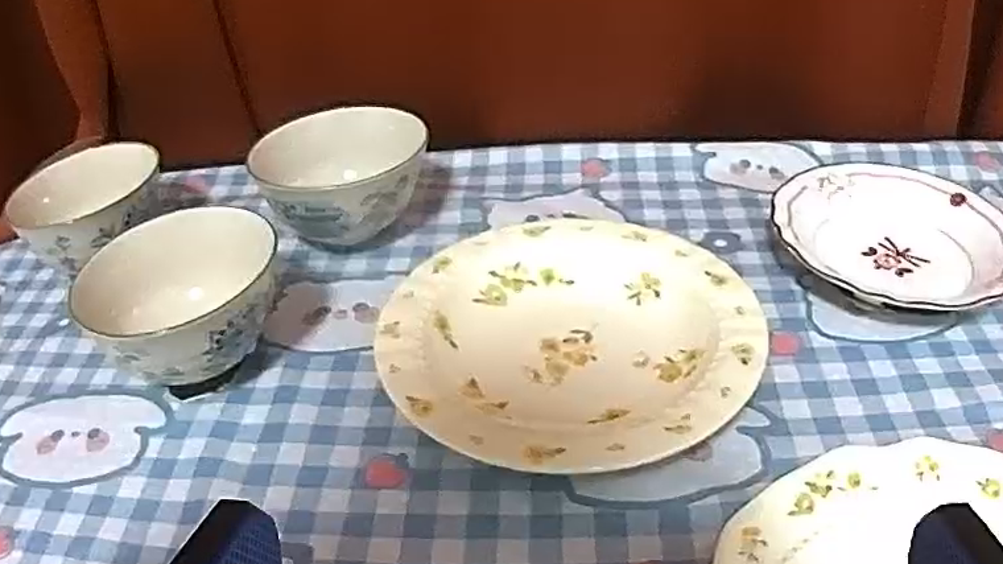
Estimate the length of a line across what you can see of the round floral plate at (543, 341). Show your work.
Physical size ≈ 20.3 cm
Edge pixels: (375, 345), (767, 345)
Size in pixels = 767 - 375 = 392 px
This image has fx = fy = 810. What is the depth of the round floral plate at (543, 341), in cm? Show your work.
Distance = focal length * physical size / size in pixels = 810 * 20.3 / 392 = 41.9 cm
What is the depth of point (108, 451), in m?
0.387
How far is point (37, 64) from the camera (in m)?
0.619
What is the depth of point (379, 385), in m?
0.438
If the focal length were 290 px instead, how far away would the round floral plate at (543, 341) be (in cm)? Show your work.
Distance = focal length * physical size / size in pixels = 290 * 20.3 / 392 = 15.0 cm
